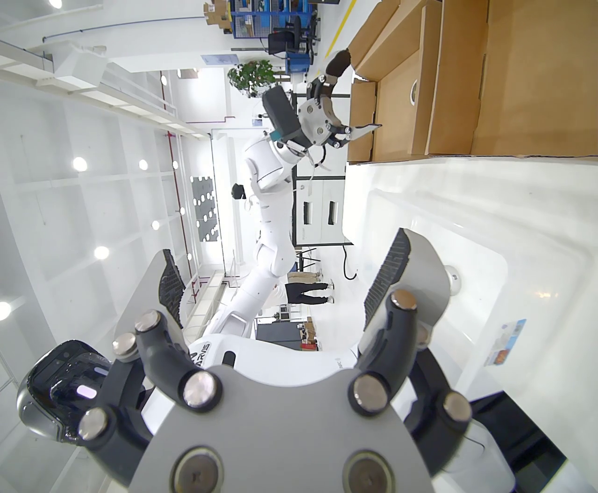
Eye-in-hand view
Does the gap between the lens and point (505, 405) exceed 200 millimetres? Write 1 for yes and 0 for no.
1
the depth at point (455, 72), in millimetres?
265
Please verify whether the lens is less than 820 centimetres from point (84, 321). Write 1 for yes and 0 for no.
1
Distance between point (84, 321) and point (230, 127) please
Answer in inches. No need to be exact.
209
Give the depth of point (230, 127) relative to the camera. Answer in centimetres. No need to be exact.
598
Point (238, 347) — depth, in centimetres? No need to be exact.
48
